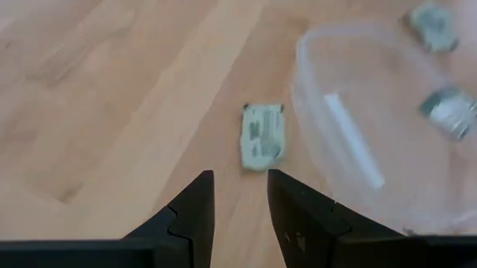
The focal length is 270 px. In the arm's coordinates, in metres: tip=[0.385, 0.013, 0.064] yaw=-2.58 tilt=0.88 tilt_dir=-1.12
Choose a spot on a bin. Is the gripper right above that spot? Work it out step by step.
Bin: pixel (380, 146)
Going straight down, the gripper lands at: (215, 217)
Offset right in the image ~ 0.129 m
Offset up in the image ~ 0.056 m
Image right, in the arm's axes = (cos(yaw), sin(yaw)) = (cos(-2.58), sin(-2.58)) = (-0.846, -0.533)
Image up, in the arm's axes = (-sin(yaw), cos(yaw)) = (0.533, -0.846)
Move = offset right * image right + offset up * image up = 0.129 * (-0.846, -0.533) + 0.056 * (0.533, -0.846) = (-0.079, -0.116) m
Target = tip + move = (0.385, 0.013) + (-0.079, -0.116) = (0.306, -0.103) m
Distance to move = sqrt((-0.079)**2 + (-0.116)**2) = 0.140 m
Lined up (within 0.02 m)? 0.140 >= 0.02, so no
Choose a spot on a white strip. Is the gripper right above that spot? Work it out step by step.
White strip: pixel (354, 141)
Going straight down, the gripper lands at: (215, 217)
Offset right in the image ~ 0.107 m
Offset up in the image ~ 0.059 m
Image right, in the arm's axes = (cos(yaw), sin(yaw)) = (cos(-2.58), sin(-2.58)) = (-0.846, -0.533)
Image up, in the arm's axes = (-sin(yaw), cos(yaw)) = (0.533, -0.846)
Move = offset right * image right + offset up * image up = 0.107 * (-0.846, -0.533) + 0.059 * (0.533, -0.846) = (-0.059, -0.107) m
Target = tip + move = (0.385, 0.013) + (-0.059, -0.107) = (0.326, -0.094) m
Distance to move = sqrt((-0.059)**2 + (-0.107)**2) = 0.122 m
Lined up (within 0.02 m)? 0.122 >= 0.02, so no
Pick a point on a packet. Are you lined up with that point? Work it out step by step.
Packet: pixel (262, 136)
Going straight down, the gripper lands at: (215, 217)
Offset right in the image ~ 0.036 m
Offset up in the image ~ 0.059 m
Image right, in the arm's axes = (cos(yaw), sin(yaw)) = (cos(-2.58), sin(-2.58)) = (-0.846, -0.533)
Image up, in the arm's axes = (-sin(yaw), cos(yaw)) = (0.533, -0.846)
Move = offset right * image right + offset up * image up = 0.036 * (-0.846, -0.533) + 0.059 * (0.533, -0.846) = (0.001, -0.069) m
Target = tip + move = (0.385, 0.013) + (0.001, -0.069) = (0.386, -0.056) m
Distance to move = sqrt(0.001**2 + (-0.069)**2) = 0.069 m
Lined up (within 0.02 m)? 0.069 >= 0.02, so no
